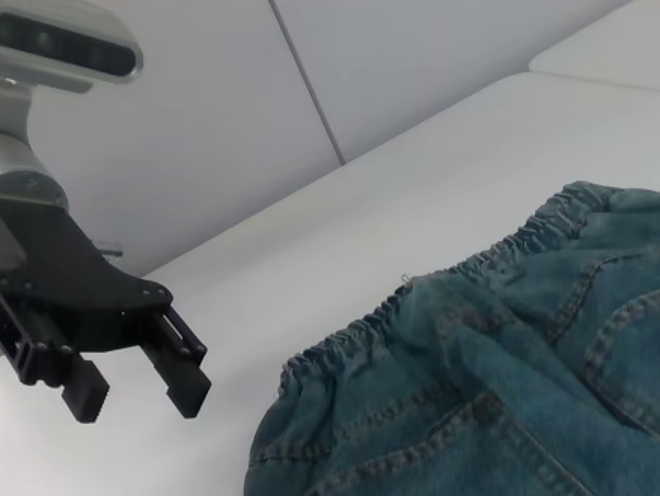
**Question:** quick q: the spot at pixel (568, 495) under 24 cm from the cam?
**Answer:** No

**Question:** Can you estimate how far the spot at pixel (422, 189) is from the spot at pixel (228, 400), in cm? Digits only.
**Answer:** 28

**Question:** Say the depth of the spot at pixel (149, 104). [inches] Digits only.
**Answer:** 33

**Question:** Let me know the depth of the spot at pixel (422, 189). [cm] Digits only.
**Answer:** 78

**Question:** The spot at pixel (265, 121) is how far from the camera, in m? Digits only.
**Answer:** 0.88

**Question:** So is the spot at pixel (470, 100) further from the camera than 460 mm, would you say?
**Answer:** Yes

